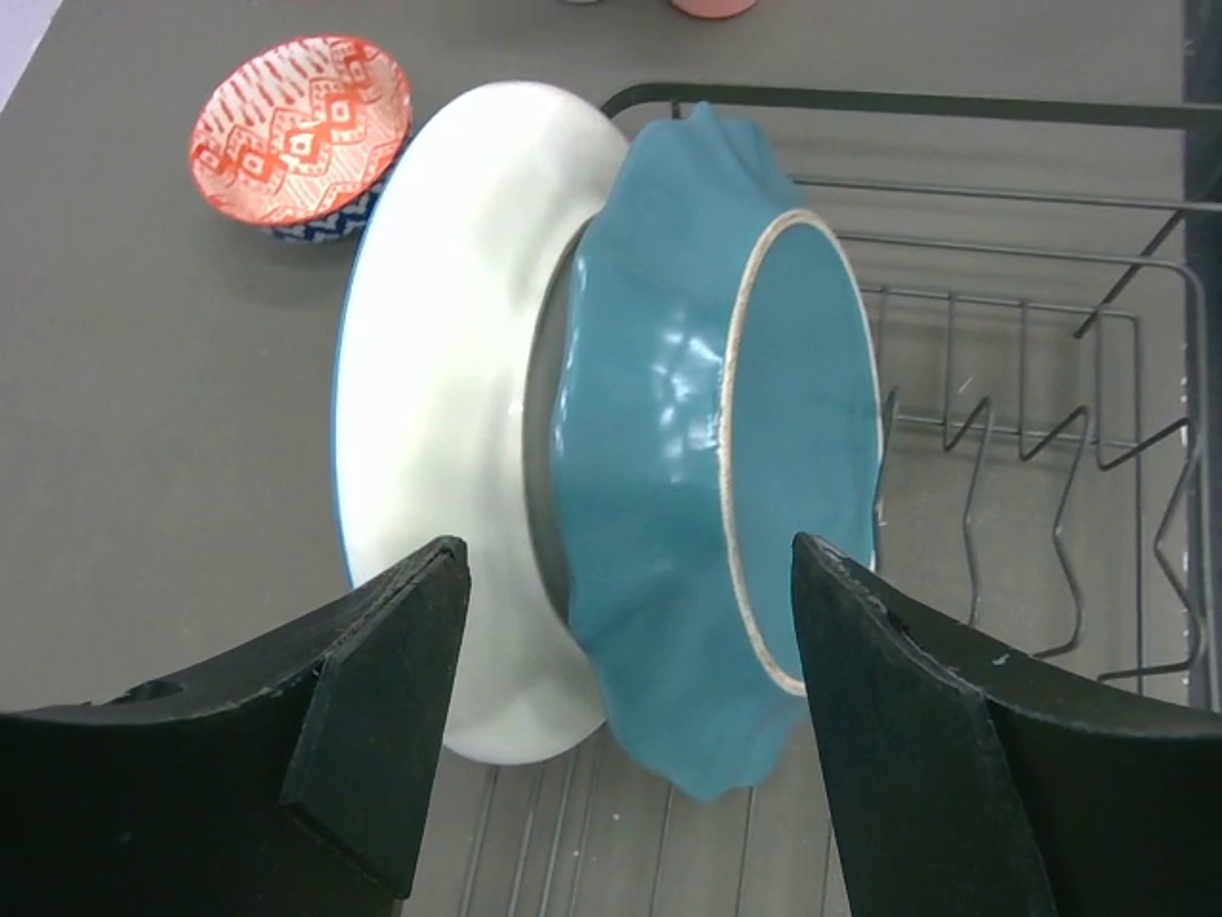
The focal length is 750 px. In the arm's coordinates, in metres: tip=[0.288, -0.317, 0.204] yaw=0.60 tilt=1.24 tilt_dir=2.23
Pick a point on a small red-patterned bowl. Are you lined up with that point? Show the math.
Small red-patterned bowl: pixel (298, 138)
Spot straight below the gripper: (635, 569)
Error right in the image ≈ -0.214 m
Error up in the image ≈ 0.281 m
Image right, in the arm's axes = (cos(yaw), sin(yaw)) = (cos(0.60), sin(0.60)) = (0.825, 0.565)
Image up, in the arm's axes = (-sin(yaw), cos(yaw)) = (-0.565, 0.825)
Move = error right * image right + error up * image up = -0.214 * (0.825, 0.565) + 0.281 * (-0.565, 0.825) = (-0.335, 0.111) m
Goal = tip + move = (0.288, -0.317) + (-0.335, 0.111) = (-0.047, -0.206) m
Distance to move = sqrt((-0.335)^2 + 0.111^2) = 0.353 m
Lined up (within 0.02 m)? 0.353 >= 0.02, so no
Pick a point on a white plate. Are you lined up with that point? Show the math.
White plate: pixel (510, 167)
Spot straight below the gripper: (635, 569)
Error right in the image ≈ -0.027 m
Error up in the image ≈ 0.094 m
Image right, in the arm's axes = (cos(yaw), sin(yaw)) = (cos(0.60), sin(0.60)) = (0.825, 0.565)
Image up, in the arm's axes = (-sin(yaw), cos(yaw)) = (-0.565, 0.825)
Move = error right * image right + error up * image up = -0.027 * (0.825, 0.565) + 0.094 * (-0.565, 0.825) = (-0.075, 0.062) m
Goal = tip + move = (0.288, -0.317) + (-0.075, 0.062) = (0.213, -0.255) m
Distance to move = sqrt((-0.075)^2 + 0.062^2) = 0.097 m
Lined up (within 0.02 m)? 0.097 >= 0.02, so no
